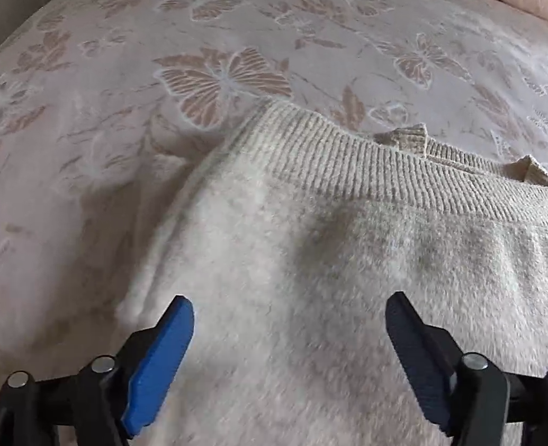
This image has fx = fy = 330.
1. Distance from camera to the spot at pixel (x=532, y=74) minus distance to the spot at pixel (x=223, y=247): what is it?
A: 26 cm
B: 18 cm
A
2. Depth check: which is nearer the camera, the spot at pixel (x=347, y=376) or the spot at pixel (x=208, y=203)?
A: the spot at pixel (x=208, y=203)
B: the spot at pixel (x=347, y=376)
B
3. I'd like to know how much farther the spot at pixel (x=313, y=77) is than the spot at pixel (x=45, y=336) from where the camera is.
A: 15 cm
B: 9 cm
A
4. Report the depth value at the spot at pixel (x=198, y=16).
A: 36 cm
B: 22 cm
A
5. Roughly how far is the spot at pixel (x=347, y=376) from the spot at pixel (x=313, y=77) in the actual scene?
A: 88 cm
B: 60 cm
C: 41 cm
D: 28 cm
D
